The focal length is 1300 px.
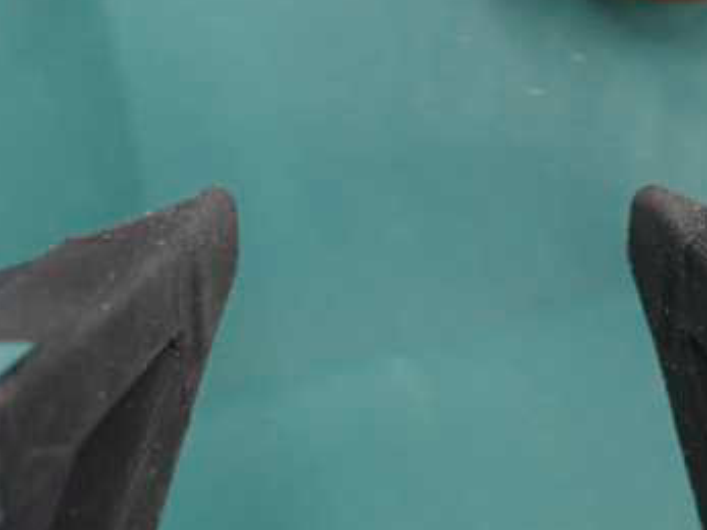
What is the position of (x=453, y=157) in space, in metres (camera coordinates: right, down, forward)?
(0.020, -0.022, 0.264)

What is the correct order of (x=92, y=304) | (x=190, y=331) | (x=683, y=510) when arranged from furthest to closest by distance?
(x=683, y=510)
(x=190, y=331)
(x=92, y=304)

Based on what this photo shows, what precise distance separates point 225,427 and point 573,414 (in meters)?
0.070

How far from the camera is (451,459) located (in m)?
0.260

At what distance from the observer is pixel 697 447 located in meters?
0.139

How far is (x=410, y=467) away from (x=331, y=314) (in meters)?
0.034

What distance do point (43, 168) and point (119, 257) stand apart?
0.165 m

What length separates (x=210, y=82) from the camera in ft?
0.897

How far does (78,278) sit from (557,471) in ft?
0.532

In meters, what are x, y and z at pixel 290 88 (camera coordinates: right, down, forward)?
(-0.013, -0.037, 0.271)

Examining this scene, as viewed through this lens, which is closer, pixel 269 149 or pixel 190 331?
pixel 190 331

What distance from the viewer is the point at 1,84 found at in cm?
28.1

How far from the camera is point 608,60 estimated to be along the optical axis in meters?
0.260

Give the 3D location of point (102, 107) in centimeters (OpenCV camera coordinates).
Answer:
(-5.3, -3.4, 27.7)

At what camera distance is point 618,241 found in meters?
0.258

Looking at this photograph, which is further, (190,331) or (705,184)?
(705,184)

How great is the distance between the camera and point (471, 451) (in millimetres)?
259

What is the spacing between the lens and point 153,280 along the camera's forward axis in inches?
4.75

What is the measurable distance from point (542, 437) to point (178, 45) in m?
0.111

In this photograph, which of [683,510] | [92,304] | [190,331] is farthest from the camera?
[683,510]

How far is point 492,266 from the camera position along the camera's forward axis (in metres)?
0.261

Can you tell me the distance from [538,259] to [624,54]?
45 mm
